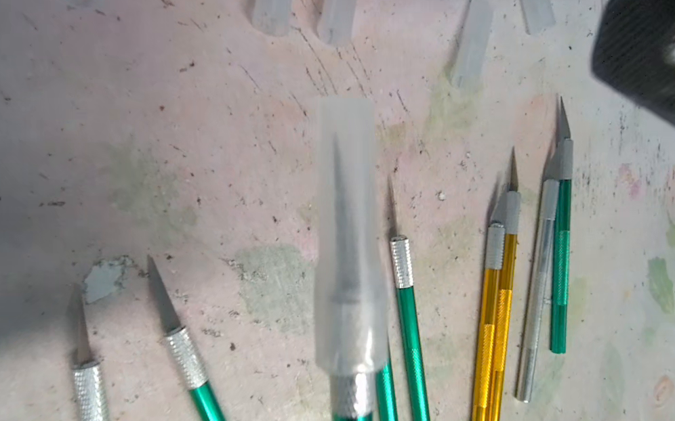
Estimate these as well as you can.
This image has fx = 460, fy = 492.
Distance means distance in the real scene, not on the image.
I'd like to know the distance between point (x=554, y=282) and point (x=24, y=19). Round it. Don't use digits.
twenty-five centimetres
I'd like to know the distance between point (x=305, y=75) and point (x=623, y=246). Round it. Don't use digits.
twenty-three centimetres
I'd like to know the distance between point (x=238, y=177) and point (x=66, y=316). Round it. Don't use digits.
seven centimetres
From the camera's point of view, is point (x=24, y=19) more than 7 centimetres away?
yes
